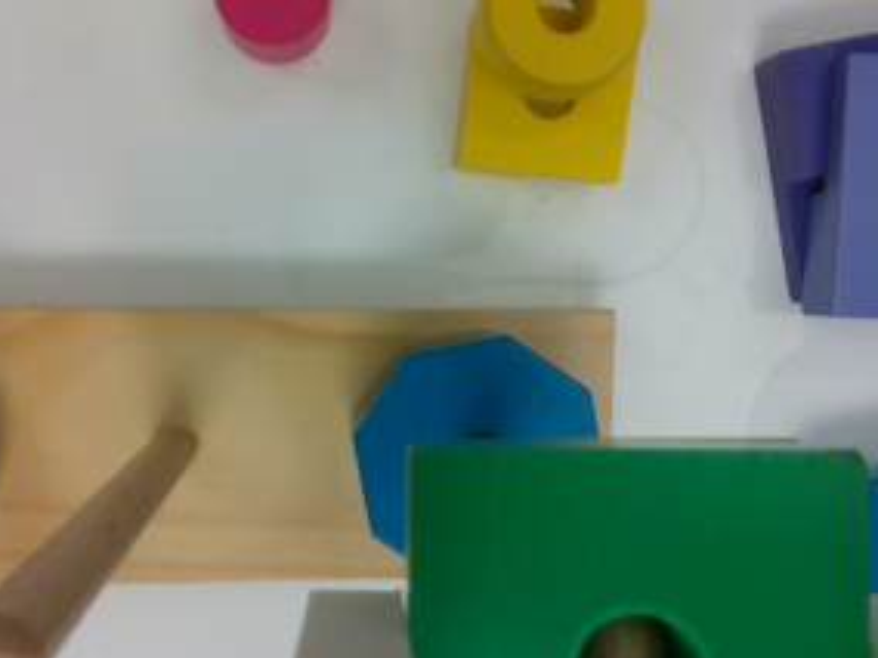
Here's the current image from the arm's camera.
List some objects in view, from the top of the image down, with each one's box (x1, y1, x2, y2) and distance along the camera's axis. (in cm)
1. yellow round block: [473, 0, 646, 99]; 27.0 cm
2. purple block: [754, 34, 878, 303]; 29.9 cm
3. yellow square block: [454, 40, 637, 182]; 29.2 cm
4. purple block: [804, 53, 878, 318]; 29.5 cm
5. blue octagonal block: [356, 337, 597, 553]; 27.0 cm

